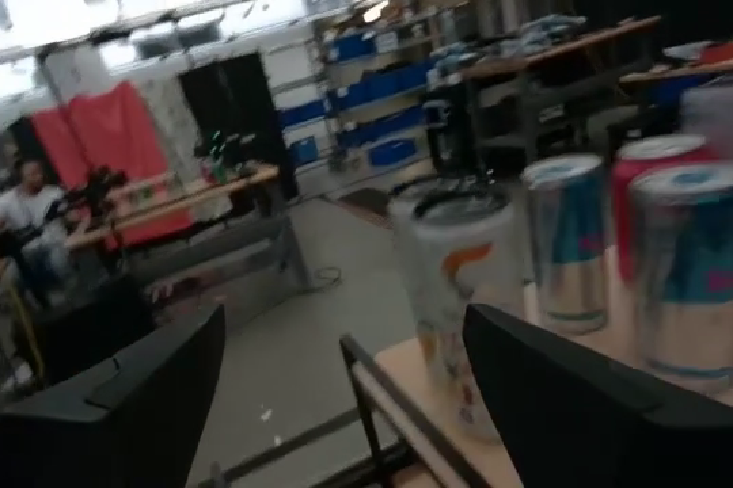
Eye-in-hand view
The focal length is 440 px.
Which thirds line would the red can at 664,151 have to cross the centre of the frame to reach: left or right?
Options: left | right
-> left
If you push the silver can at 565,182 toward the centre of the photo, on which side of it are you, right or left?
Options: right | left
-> right
